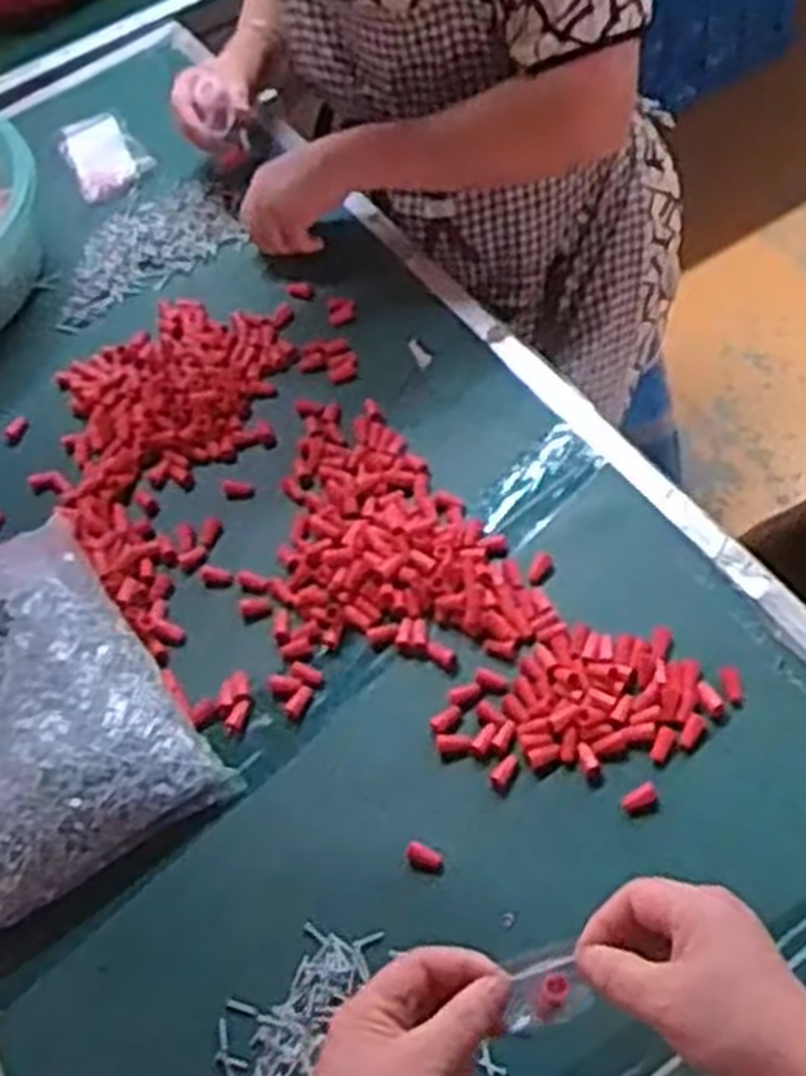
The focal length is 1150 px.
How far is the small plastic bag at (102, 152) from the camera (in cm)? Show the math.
Edges: (88, 118), (125, 191)
Actual size ≈ 8.2 cm
Apparent size = √((125 - 88)² + (191 - 118)²) = 82 px
Distance = focal length · actual size / apparent size = 1150 · 8.2 / 82 = 115.0 cm
